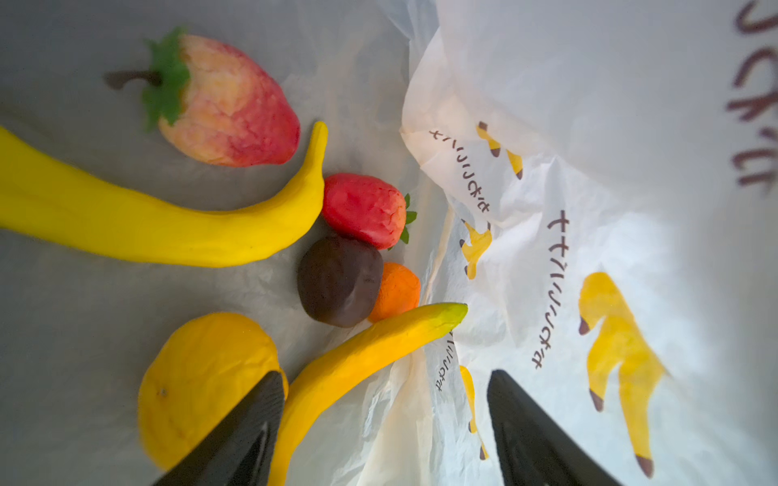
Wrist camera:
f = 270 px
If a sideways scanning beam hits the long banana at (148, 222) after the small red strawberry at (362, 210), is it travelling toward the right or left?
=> Left.
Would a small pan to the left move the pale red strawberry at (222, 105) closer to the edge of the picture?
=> No.
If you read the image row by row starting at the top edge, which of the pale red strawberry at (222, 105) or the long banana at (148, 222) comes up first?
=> The pale red strawberry.
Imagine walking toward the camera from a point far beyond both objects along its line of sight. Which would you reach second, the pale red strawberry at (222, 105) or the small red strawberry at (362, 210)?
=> The pale red strawberry.
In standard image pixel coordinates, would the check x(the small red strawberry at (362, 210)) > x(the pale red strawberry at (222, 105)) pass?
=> Yes.
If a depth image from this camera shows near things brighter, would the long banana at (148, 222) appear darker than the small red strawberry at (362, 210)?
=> No.
